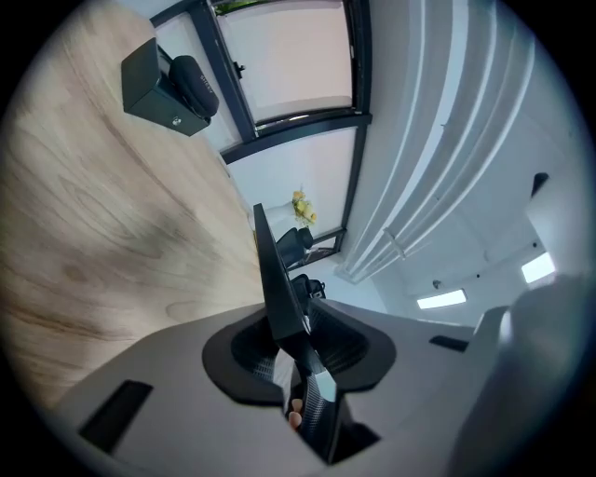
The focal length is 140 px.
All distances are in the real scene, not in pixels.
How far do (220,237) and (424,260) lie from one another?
3265 millimetres

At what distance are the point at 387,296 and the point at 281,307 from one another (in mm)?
4071

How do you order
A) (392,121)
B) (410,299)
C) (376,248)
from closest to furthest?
1. (392,121)
2. (376,248)
3. (410,299)

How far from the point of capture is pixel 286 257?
1489mm

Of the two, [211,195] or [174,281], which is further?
[211,195]

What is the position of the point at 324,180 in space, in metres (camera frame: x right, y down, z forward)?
(0.278, -0.544, 1.301)

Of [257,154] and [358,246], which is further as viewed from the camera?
[358,246]

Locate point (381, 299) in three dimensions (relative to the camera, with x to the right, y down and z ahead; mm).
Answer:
(2162, 1606, 3077)

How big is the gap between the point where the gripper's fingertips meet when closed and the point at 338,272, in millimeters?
3670

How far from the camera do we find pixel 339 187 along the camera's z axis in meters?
1.459

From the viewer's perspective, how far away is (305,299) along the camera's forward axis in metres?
1.486

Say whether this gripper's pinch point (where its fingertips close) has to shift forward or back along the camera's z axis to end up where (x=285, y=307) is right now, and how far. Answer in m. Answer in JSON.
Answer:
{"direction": "back", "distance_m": 0.025}

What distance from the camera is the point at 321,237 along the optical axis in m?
2.247

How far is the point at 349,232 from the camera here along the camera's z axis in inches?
87.16

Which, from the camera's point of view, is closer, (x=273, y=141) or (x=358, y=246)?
(x=273, y=141)

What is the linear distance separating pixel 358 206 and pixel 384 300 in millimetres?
2831

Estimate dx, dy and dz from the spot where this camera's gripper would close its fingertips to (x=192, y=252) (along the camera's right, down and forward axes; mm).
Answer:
(-199, -24, 116)

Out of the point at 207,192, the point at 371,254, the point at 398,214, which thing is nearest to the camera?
the point at 207,192

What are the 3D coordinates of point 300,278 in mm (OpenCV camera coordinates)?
(51, 486, 1590)

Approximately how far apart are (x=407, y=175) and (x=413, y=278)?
282.6 cm

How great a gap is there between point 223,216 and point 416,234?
1.532 metres

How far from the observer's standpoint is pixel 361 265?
8.848 feet

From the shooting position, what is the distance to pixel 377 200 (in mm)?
1300

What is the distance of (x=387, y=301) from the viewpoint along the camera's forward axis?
9.872ft

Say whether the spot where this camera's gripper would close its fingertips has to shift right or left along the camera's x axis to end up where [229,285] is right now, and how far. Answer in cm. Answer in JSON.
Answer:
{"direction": "left", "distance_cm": 16.6}

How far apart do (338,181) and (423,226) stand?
0.919 metres

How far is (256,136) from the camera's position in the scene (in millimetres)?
744
